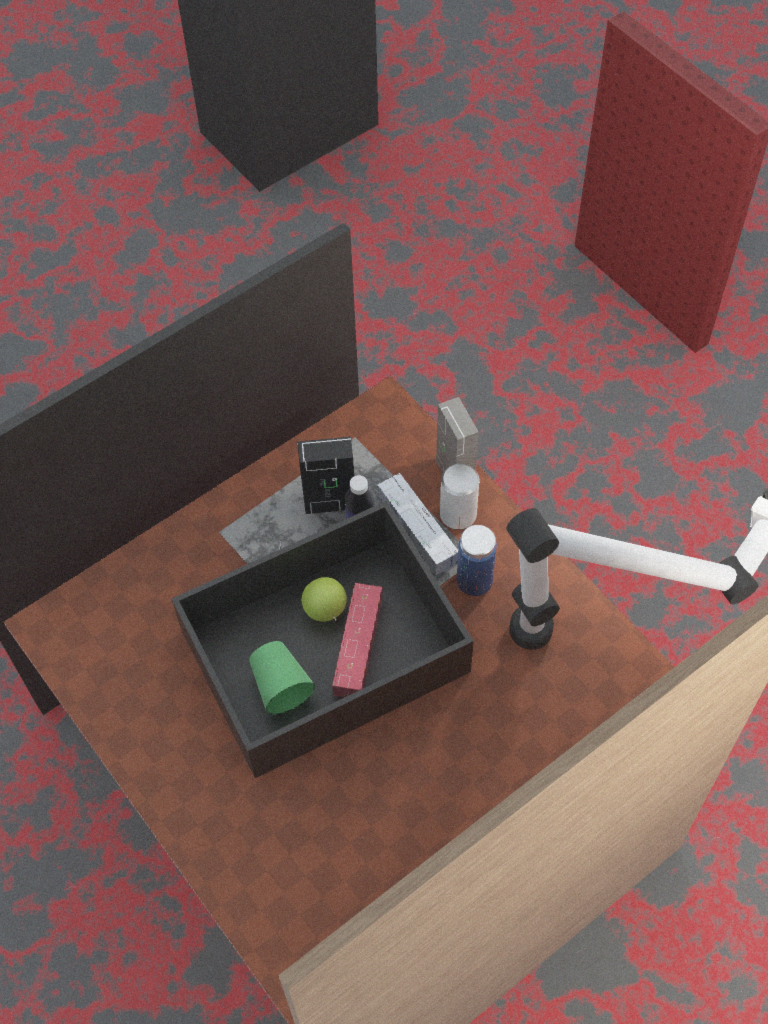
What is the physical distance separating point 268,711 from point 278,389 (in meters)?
0.700

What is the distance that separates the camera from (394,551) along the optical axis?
8.080ft

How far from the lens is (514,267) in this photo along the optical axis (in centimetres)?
364.1

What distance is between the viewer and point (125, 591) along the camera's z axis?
8.052ft

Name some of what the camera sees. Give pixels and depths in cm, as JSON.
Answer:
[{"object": "box", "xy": [455, 435], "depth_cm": 239.4}, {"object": "jar", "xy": [476, 560], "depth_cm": 232.7}]

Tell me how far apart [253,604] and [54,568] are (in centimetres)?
45.3

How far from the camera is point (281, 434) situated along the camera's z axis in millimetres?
2833

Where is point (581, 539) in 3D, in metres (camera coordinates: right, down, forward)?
(0.299, 0.042, 2.127)

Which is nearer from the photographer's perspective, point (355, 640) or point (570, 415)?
point (355, 640)

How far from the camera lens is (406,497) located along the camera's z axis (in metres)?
2.496

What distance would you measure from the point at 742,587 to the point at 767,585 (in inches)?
34.79

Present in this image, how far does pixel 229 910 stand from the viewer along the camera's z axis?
216.5 cm

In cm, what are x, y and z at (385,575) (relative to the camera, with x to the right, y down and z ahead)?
(0.3, 11.1, 245.7)

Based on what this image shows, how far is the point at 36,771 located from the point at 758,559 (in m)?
1.555

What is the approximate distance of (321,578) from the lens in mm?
2382

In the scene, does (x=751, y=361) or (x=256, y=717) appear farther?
(x=751, y=361)

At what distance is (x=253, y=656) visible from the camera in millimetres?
2308
